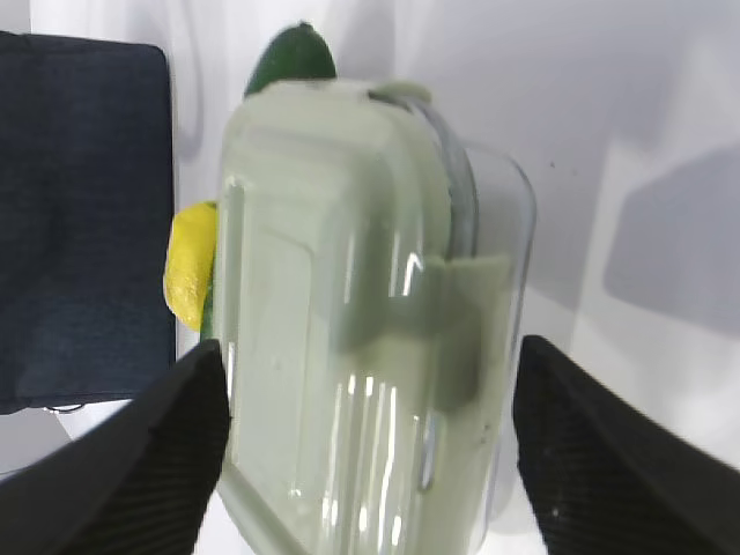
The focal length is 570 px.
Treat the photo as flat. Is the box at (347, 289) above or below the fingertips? above
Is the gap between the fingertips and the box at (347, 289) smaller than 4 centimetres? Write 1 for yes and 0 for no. 1
